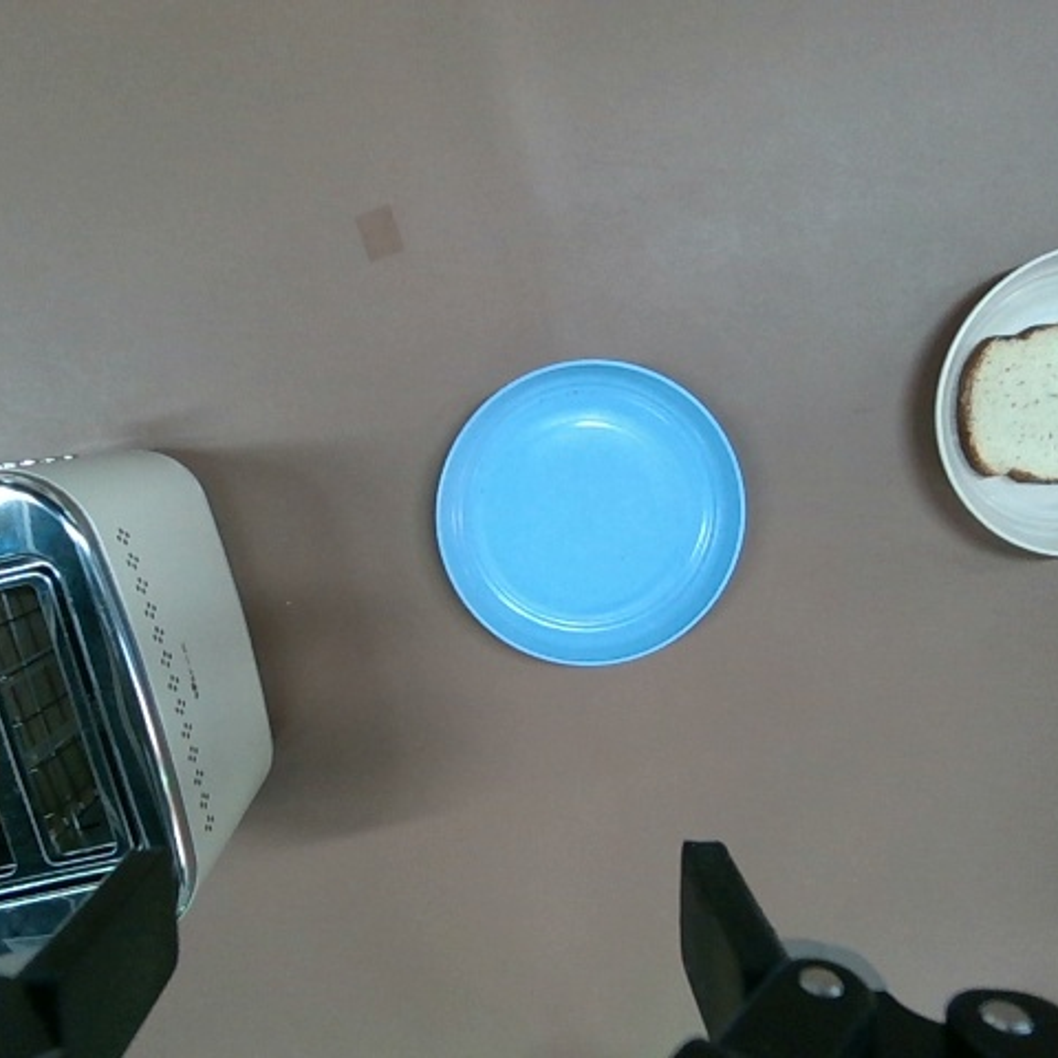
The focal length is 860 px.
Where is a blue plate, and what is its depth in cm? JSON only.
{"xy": [591, 497], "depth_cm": 56.3}
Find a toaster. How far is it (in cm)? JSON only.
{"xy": [71, 583], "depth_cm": 39.7}
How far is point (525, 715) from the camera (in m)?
0.60
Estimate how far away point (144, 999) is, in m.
0.14
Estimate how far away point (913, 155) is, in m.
0.54
